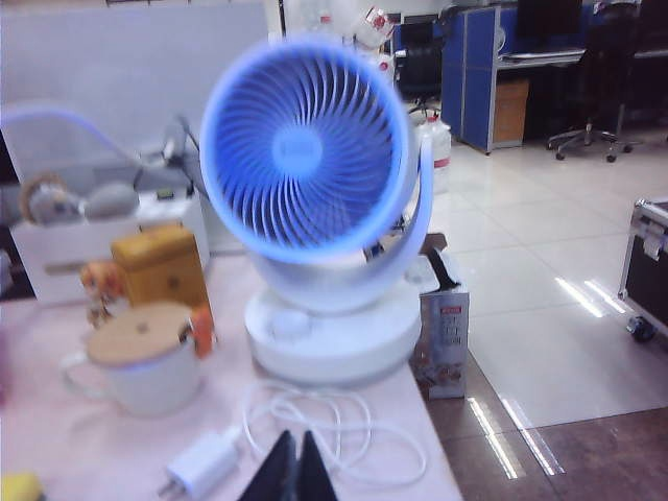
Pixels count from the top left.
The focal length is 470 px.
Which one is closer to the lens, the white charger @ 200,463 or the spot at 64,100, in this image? Of the white charger @ 200,463 and the spot at 64,100, the camera is closer to the white charger @ 200,463.
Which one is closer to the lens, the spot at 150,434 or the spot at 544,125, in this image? Between the spot at 150,434 and the spot at 544,125, the lens is nearest to the spot at 150,434.
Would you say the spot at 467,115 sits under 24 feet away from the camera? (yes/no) yes
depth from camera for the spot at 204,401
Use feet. The distance from the camera to the spot at 204,401 is 1.6 feet.
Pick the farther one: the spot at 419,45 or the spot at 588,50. For the spot at 419,45 versus the spot at 588,50, the deeper object is the spot at 419,45.
